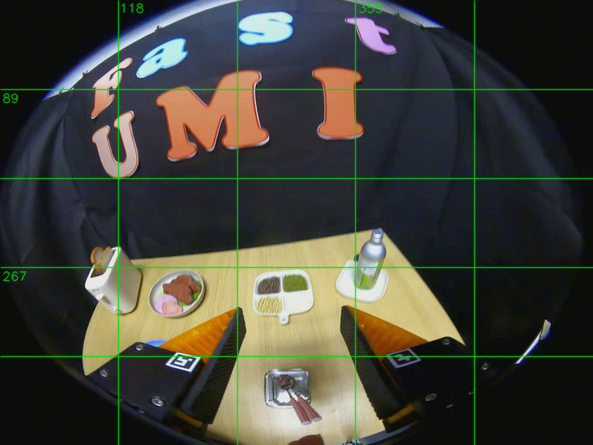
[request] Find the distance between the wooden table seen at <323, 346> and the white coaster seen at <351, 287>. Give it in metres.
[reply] 0.190 meters
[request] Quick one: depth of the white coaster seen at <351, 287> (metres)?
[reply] 0.481 meters
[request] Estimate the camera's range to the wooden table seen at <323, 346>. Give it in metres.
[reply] 0.348 meters
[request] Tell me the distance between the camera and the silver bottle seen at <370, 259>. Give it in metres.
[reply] 0.404 meters
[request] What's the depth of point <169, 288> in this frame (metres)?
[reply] 0.505 meters
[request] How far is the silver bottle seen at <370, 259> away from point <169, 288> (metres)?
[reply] 0.577 meters
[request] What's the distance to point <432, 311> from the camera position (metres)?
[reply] 0.366 meters
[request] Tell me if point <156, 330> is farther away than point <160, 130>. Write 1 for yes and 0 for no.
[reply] 0
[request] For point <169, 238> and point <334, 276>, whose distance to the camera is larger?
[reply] point <169, 238>
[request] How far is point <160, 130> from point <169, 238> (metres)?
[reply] 0.517 meters
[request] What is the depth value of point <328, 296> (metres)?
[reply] 0.479 meters
